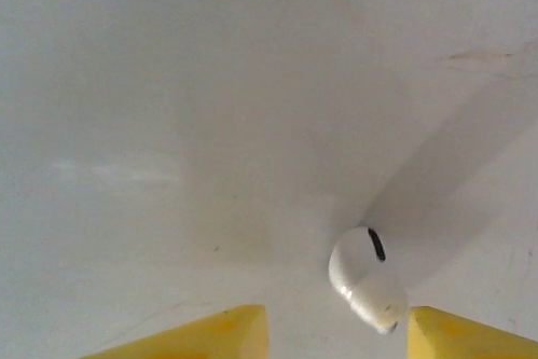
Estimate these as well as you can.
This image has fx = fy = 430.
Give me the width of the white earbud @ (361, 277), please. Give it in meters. 0.014 m wide.
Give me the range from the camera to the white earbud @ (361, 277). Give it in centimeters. It's about 10.1 cm away.
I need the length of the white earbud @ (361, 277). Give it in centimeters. About 2.7 cm.
